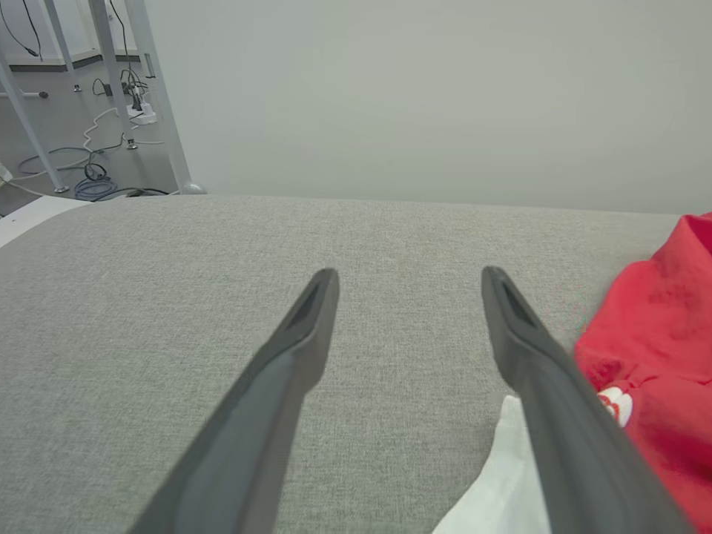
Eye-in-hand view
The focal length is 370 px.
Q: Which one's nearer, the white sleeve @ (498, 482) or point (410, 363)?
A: the white sleeve @ (498, 482)
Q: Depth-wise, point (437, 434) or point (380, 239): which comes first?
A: point (437, 434)
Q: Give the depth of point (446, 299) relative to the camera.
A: 0.263 meters
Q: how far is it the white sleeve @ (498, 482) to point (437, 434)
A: 0.036 meters
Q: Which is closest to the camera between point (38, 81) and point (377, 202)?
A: point (377, 202)
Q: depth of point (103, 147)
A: 1.460 meters
